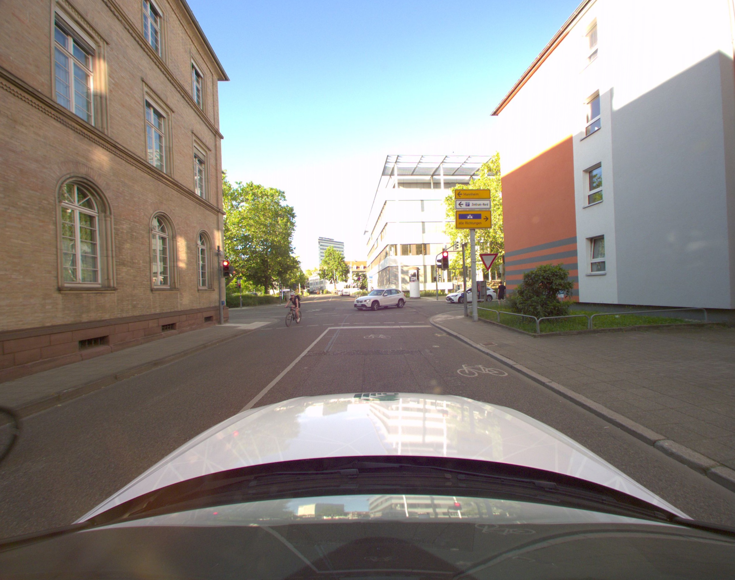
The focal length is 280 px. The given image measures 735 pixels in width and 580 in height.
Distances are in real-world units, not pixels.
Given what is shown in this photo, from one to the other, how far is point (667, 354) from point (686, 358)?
30 centimetres

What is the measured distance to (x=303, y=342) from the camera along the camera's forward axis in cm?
848

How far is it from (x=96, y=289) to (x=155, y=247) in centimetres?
325

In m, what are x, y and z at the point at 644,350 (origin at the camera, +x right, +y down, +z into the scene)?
(5.44, 1.23, 5.51)

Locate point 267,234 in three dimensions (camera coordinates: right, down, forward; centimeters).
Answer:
(-1344, -686, 3510)

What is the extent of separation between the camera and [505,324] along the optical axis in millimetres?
9371

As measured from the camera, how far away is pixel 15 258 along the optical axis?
217 inches

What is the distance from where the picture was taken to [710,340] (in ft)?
19.5

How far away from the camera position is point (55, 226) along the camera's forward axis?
6.32m

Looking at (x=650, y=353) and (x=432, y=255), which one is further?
(x=432, y=255)

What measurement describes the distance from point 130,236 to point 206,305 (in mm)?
5189

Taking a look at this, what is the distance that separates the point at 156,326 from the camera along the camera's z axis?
371 inches

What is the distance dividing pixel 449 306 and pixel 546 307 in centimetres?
1274

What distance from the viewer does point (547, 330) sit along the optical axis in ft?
25.4

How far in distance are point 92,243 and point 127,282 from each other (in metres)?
1.29

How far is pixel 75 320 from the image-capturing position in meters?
6.73

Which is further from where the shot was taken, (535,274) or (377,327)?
(377,327)

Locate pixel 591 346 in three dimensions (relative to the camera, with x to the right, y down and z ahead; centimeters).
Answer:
(489, 128, 614)

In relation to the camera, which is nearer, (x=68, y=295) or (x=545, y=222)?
(x=68, y=295)

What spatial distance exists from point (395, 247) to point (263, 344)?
45103mm

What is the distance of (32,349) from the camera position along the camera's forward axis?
5.64 m

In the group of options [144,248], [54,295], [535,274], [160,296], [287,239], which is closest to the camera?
[54,295]

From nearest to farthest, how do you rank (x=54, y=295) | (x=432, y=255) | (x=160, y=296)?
1. (x=54, y=295)
2. (x=160, y=296)
3. (x=432, y=255)
